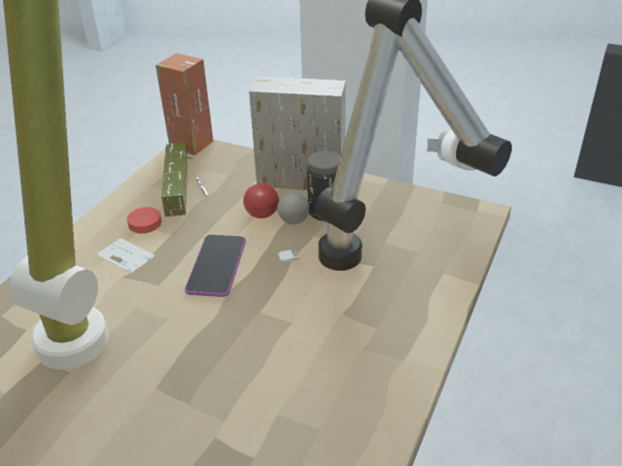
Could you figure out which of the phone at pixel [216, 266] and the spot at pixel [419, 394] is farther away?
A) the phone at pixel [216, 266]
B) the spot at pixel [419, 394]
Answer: A
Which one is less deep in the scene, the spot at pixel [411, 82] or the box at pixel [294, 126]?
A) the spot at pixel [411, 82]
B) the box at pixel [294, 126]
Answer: B
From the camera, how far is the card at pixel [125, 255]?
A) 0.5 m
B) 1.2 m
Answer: B
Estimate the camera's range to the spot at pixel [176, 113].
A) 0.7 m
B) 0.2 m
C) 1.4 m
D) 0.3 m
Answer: C
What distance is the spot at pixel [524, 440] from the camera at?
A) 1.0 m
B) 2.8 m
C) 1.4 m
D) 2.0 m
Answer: D
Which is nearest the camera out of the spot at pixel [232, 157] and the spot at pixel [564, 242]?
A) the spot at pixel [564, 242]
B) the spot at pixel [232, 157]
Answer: B
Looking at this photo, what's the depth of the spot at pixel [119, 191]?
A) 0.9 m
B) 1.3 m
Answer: B
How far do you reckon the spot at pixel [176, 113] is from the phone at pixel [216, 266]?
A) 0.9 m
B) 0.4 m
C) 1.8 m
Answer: B
